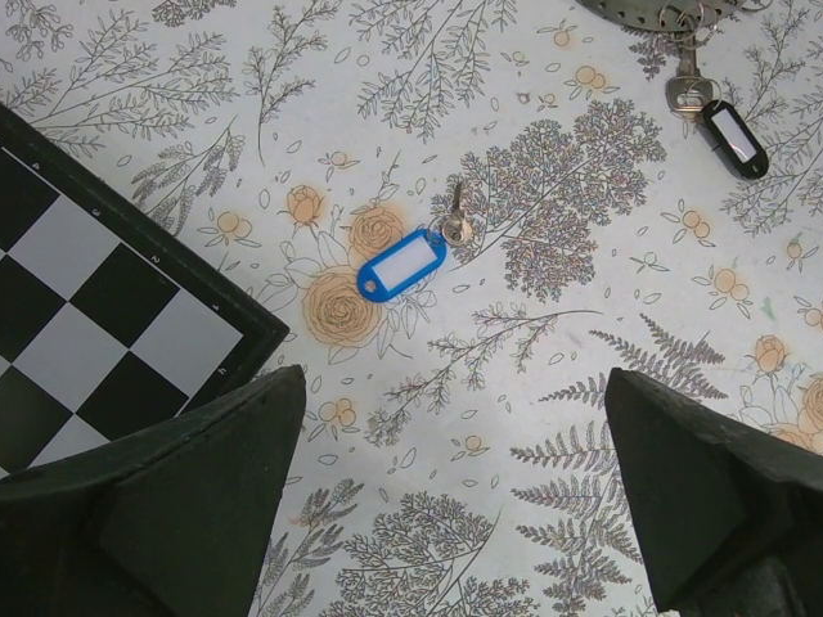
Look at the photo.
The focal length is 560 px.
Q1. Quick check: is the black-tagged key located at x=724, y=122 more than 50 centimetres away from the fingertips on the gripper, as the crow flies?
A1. No

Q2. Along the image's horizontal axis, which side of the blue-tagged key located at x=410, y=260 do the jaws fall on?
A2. right

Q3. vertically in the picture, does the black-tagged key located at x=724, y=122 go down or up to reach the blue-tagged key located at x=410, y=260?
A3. down

